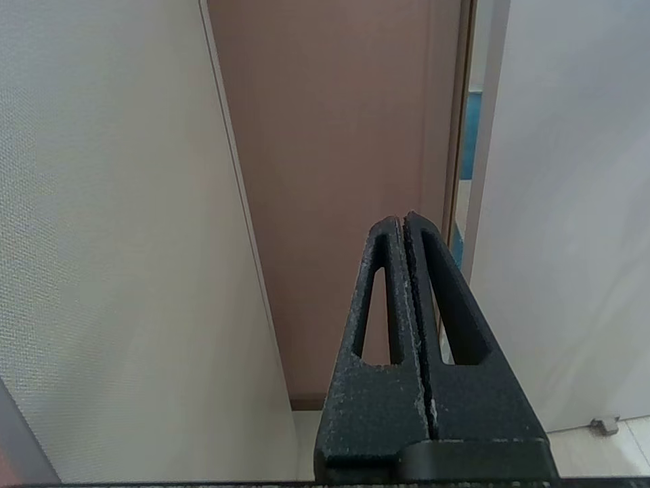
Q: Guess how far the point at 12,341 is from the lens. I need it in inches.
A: The point at 12,341 sits about 7.6 in away.
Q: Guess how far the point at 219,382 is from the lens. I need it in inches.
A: The point at 219,382 sits about 18.1 in away.
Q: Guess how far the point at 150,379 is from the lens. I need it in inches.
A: The point at 150,379 sits about 12.3 in away.
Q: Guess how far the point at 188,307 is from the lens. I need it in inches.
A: The point at 188,307 sits about 15.0 in away.
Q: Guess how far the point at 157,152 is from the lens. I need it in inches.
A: The point at 157,152 sits about 13.0 in away.
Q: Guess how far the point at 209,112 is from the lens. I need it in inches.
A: The point at 209,112 sits about 18.1 in away.
